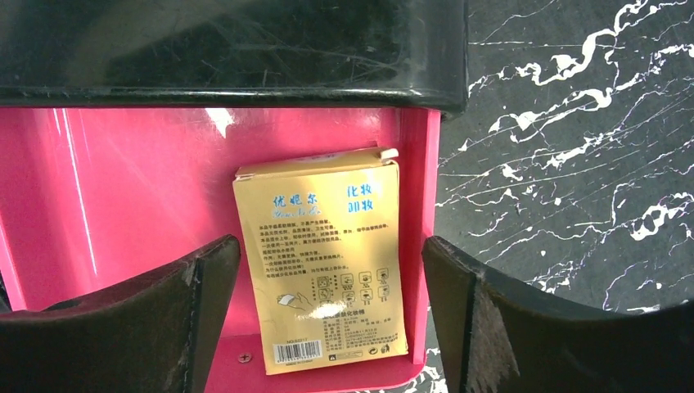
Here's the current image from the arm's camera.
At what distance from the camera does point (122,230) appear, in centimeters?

16.2 cm

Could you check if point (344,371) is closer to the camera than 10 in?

yes

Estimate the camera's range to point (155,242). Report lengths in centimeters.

16.6 cm

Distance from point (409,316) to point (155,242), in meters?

0.125 m

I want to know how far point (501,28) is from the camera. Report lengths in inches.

12.0 in

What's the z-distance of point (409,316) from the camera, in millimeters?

168 mm

